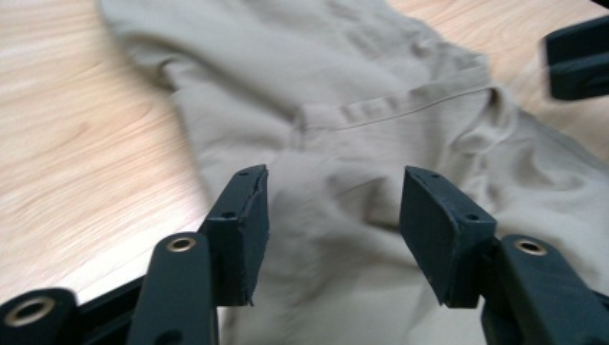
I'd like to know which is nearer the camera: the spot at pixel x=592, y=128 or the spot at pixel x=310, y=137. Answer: the spot at pixel x=310, y=137
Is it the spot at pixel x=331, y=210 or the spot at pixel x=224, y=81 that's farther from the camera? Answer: the spot at pixel x=224, y=81
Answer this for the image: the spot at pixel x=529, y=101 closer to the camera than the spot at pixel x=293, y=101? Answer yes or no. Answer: no
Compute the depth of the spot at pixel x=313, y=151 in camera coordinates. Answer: 202 mm
